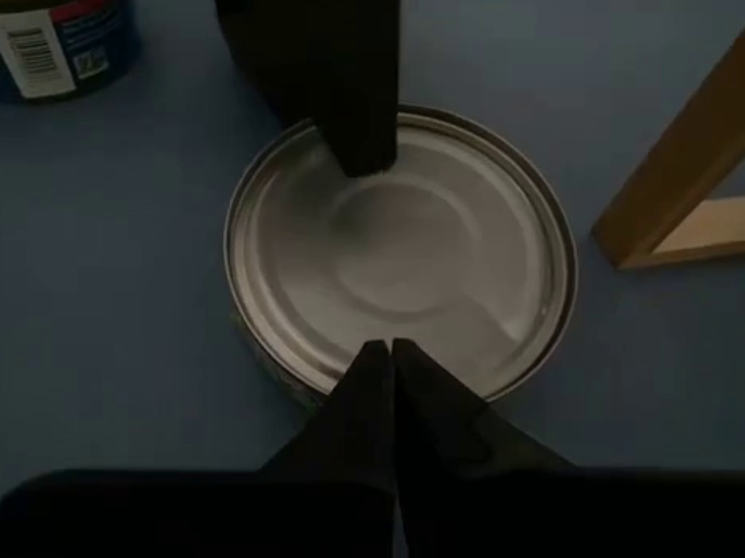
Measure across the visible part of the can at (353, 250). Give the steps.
Physical size ≈ 8.6 cm
Endpoints: (225, 249), (575, 254)
Size in pixels = √((575 - 225)² + (254 - 249)²) = 350 px
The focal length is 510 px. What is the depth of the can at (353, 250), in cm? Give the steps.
Distance from the camera = focal length × physical size / size in pixels = 510 × 8.6 / 350 = 12.5 cm
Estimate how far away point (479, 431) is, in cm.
6.6
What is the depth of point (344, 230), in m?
0.133
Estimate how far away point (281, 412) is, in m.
0.127
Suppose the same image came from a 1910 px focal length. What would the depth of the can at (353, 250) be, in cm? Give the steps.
Distance from the camera = focal length × physical size / size in pixels = 1910 × 8.6 / 350 = 46.9 cm
